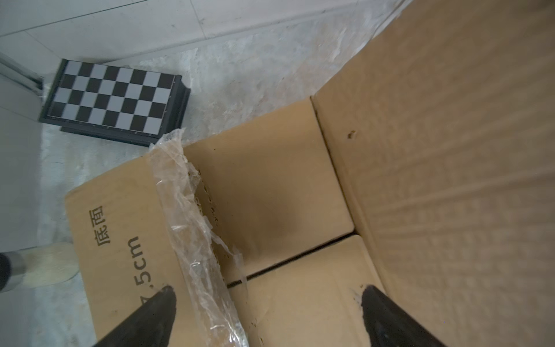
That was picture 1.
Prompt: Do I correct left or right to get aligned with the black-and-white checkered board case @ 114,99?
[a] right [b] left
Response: b

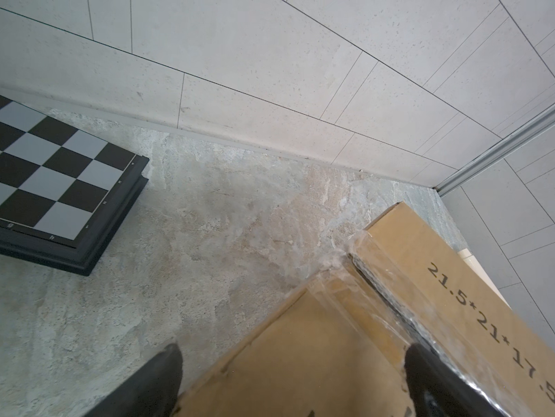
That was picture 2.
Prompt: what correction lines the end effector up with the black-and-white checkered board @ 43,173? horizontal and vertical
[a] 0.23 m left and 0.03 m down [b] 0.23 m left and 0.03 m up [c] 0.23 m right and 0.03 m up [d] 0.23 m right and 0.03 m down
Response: b

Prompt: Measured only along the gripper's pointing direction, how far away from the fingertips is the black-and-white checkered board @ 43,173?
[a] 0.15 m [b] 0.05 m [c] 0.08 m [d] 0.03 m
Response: a

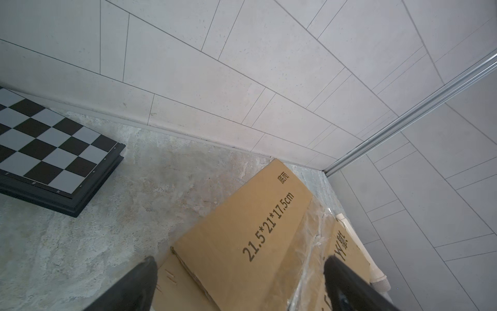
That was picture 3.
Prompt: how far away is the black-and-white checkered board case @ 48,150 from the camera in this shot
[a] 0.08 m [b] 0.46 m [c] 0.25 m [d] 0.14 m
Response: c

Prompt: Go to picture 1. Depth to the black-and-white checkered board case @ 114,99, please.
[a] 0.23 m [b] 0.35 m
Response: b

